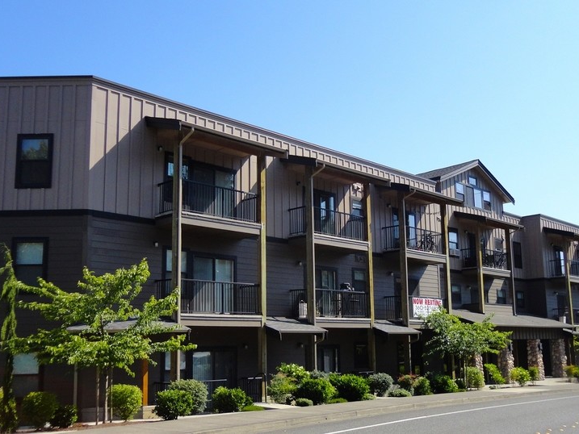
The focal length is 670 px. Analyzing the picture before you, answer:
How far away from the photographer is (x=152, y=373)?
21.5 metres

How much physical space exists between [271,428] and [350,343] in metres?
13.2

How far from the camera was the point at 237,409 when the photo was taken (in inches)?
815

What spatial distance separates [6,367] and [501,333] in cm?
2162

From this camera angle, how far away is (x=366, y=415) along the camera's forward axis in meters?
19.6

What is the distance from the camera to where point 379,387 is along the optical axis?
26.0m

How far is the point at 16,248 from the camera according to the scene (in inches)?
819

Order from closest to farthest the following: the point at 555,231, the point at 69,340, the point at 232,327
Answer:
the point at 69,340 < the point at 232,327 < the point at 555,231

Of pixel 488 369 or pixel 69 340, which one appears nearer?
pixel 69 340

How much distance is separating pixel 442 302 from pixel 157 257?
17.2 meters

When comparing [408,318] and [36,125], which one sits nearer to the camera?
[36,125]

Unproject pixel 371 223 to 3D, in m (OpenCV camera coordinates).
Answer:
(3.84, 0.28, 31.21)

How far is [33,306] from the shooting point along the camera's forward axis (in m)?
16.6

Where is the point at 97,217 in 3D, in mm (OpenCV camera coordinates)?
(-5994, 13, 21092)

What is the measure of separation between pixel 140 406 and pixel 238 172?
10.0 m

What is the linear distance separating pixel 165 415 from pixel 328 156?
14.4m

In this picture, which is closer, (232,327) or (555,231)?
(232,327)

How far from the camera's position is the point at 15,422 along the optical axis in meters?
16.5

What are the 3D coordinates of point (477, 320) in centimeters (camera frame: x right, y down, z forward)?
(942, 519, 3344)

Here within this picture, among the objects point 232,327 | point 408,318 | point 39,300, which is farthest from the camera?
point 408,318

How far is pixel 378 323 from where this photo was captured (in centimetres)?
2949

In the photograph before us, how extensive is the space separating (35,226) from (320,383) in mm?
10458

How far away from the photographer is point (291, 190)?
1090 inches
